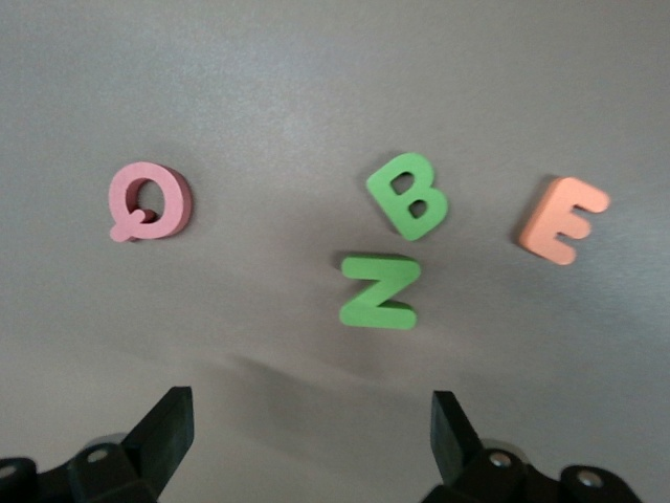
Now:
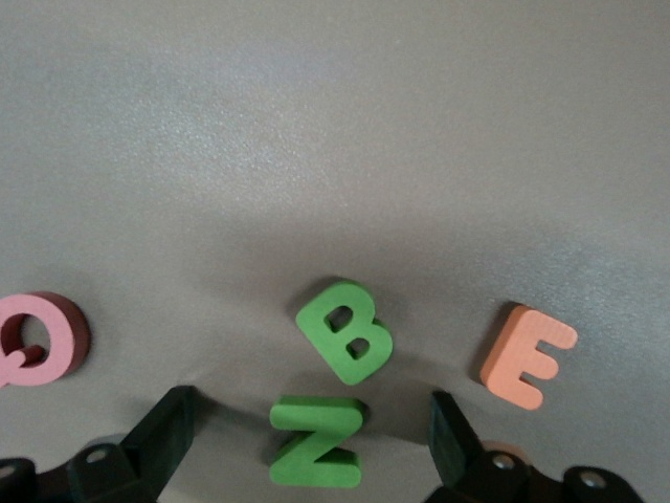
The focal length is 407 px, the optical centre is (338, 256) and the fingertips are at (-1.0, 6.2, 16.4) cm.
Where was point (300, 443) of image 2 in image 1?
[366, 290]
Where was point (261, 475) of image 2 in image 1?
[332, 317]
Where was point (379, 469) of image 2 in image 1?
[431, 318]
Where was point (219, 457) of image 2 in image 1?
[298, 303]
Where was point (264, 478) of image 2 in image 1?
[335, 319]
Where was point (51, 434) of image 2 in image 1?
[163, 285]
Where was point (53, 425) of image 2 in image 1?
[164, 277]
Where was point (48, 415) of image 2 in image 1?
[160, 268]
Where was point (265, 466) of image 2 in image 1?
[336, 310]
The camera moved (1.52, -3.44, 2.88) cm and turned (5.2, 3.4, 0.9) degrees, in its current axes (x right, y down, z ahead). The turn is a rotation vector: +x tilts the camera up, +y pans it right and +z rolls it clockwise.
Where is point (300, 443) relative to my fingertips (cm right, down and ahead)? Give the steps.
In image 1: (366, 290)
Lens distortion: small
With the camera's turn undone = (366, 290) rotated by (-5.2, -3.4, -0.9) degrees = (343, 327)
Shift in y = 327 - 443 = -116 px
Pixels from centre = 327 - 256 = 71 px
Depth = (focal length * move down - pixels from centre * move ahead) / shift = (407 * (-3.44) - 71 * 2.88) / (-116) = (-1400.08 - 204.48) / (-116) = -1604.56 / (-116) = 13.8 cm
Right of the camera = (x - centre x) * depth / focal length = (300 - 338) * 13.8 / 407 = -1.3 cm
Down from the camera = (y - centre y) * depth / focal length = (443 - 256) * 13.8 / 407 = 6.3 cm
From the fingertips = (right, down, depth) - fingertips = (-1.3, 6.3, 13.8) - (-1.0, 6.2, 16.4) = (-0.3, 0.1, -2.6) cm
Between the fingers? maybe
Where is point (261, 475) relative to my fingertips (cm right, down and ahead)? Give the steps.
In image 1: (332, 317)
Lens distortion: small
With the camera's turn undone = (332, 317) rotated by (-5.2, -3.4, -0.9) degrees = (309, 356)
Shift in y = 356 - 475 = -119 px
Pixels from centre = 356 - 256 = 100 px
Depth = (focal length * move down - pixels from centre * move ahead) / shift = (407 * (-3.44) - 100 * 2.88) / (-119) = (-1400.08 - 288) / (-119) = -1688.08 / (-119) = 14.2 cm
Right of the camera = (x - centre x) * depth / focal length = (261 - 338) * 14.2 / 407 = -2.7 cm
Down from the camera = (y - centre y) * depth / focal length = (475 - 256) * 14.2 / 407 = 7.6 cm
From the fingertips = (right, down, depth) - fingertips = (-2.7, 7.6, 14.2) - (-1.0, 6.2, 16.4) = (-1.7, 1.4, -2.2) cm
Between the fingers? maybe
